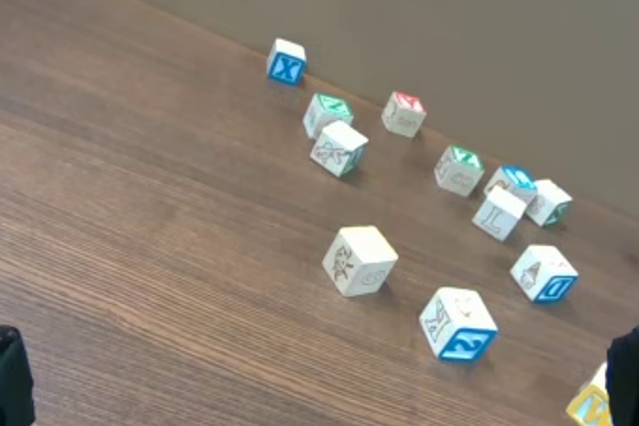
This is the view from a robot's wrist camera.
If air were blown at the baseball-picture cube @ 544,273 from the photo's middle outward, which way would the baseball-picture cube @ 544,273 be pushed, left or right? right
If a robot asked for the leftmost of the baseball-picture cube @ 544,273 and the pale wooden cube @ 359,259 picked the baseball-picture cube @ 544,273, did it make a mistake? yes
